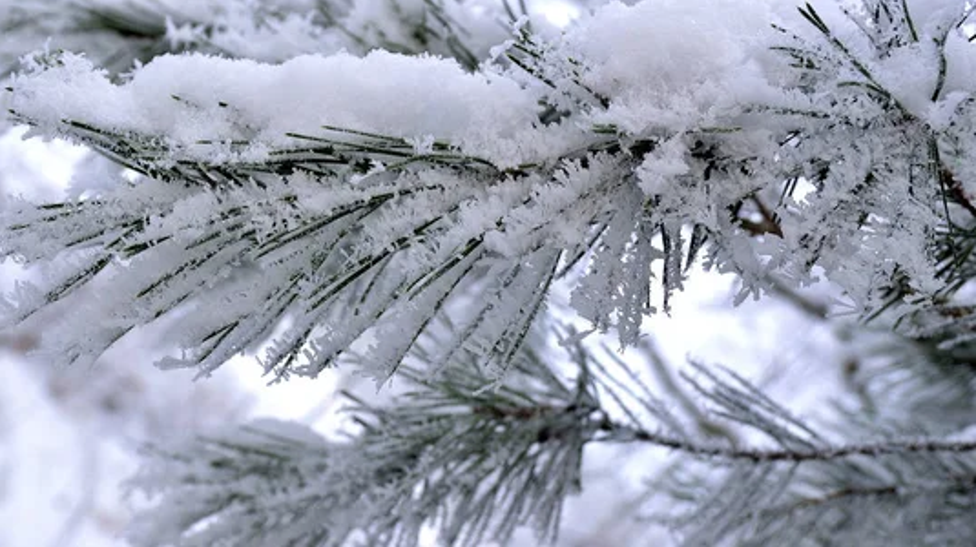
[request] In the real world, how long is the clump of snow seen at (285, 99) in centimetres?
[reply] 14.0
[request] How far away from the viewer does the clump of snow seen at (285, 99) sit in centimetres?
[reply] 29.0
